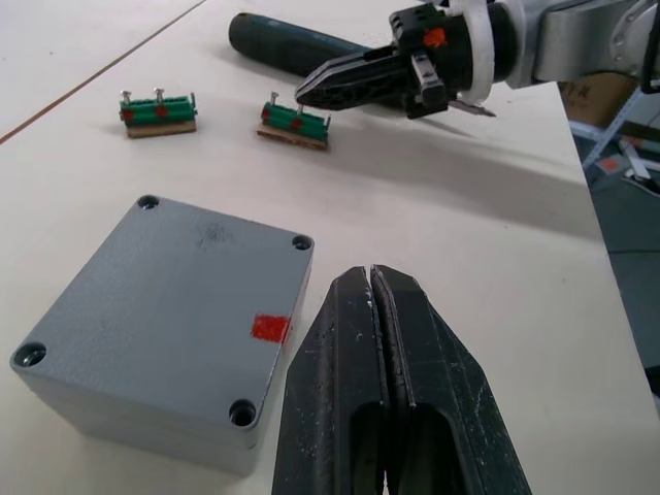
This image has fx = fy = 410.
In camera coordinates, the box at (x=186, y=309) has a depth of 131 mm.
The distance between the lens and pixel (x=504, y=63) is 269 mm.
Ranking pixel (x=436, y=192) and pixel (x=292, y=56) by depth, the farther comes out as pixel (x=292, y=56).
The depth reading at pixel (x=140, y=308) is 129 mm.
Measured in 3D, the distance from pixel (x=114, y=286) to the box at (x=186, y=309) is 25 mm.
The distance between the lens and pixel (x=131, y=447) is 146 mm.
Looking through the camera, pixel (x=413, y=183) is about 281 mm away.
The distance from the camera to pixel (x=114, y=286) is 132 mm.
